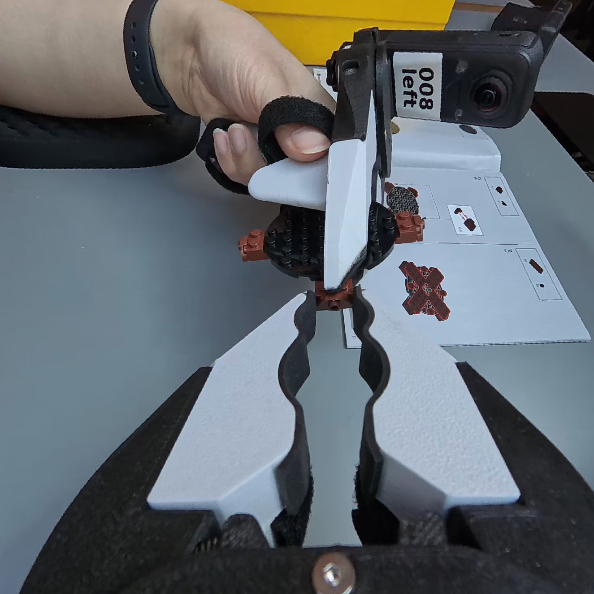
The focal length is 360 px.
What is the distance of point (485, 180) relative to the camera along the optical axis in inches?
13.40

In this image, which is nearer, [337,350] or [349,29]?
[337,350]

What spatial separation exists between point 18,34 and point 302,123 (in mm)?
240

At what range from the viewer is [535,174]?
1.147 ft

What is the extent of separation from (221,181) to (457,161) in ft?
0.788

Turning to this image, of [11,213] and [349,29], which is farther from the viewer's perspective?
[349,29]

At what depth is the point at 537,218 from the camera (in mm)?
309

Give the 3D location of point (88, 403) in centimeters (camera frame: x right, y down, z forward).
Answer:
(-11.2, 6.0, 21.2)

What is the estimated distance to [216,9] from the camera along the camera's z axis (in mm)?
221

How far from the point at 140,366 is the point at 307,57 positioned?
41.6cm

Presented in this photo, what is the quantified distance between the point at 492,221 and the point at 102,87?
1.057 ft

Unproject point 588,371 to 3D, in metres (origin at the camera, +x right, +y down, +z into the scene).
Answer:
(0.199, 0.051, 0.218)

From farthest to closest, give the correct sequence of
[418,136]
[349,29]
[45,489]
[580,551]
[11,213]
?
[349,29], [418,136], [11,213], [45,489], [580,551]

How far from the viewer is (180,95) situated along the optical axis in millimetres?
258

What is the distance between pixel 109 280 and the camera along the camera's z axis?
0.265 m

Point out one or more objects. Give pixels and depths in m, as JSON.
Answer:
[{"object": "grey table", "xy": [72, 290], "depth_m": 0.259}, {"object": "plate", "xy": [296, 239], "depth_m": 0.169}, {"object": "open instruction booklet", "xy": [477, 290], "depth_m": 0.259}]

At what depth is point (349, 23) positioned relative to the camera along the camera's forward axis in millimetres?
432

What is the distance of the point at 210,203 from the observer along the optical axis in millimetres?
314
